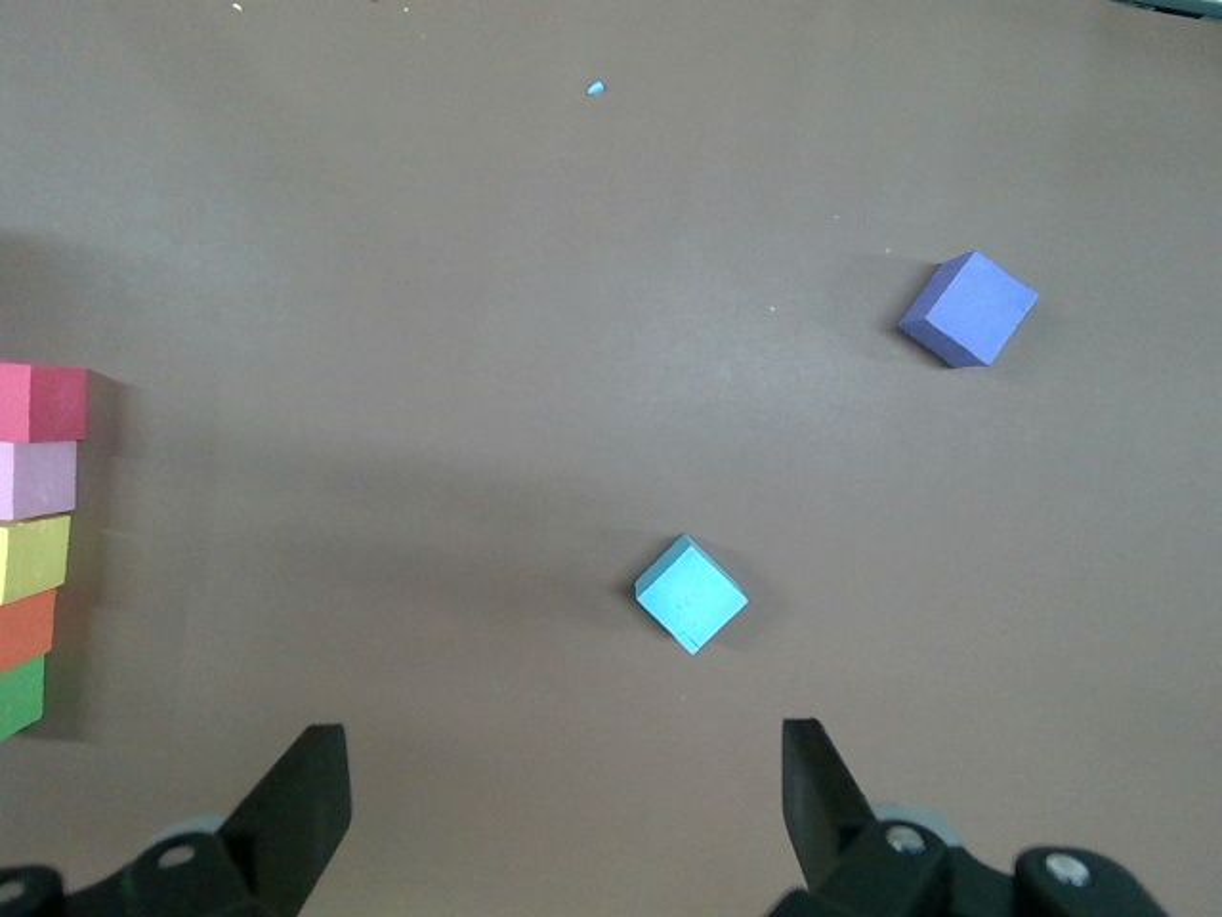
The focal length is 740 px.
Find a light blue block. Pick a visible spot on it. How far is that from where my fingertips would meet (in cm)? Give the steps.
Where the fingertips would meet: at (566, 730), depth ≈ 16.4 cm
Light blue block: at (684, 591), depth ≈ 55.5 cm
Forward = object depth − fingertip depth = 55.5 − 16.4 = 39.1 cm
Right of the fingertips ≈ 6.3 cm
Down from the fingertips ≈ 3.8 cm
Distance = √(forward² + right² + down²) = √(39.1² + 6.3² + 3.8²) = 39.8 cm
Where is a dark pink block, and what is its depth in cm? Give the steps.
Pixel: (44, 400)
Edge pixels: (43, 365), (43, 440)
Size in pixels = 440 − 365 = 75 px
Actual size ≈ 5.7 cm
Depth = focal length × actual size ÷ size in pixels = 740 × 5.7 ÷ 75 = 56.2 cm
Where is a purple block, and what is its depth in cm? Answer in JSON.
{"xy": [35, 469], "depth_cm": 56.7}
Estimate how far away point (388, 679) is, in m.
0.620
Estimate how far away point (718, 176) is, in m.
0.585
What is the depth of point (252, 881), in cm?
11.1
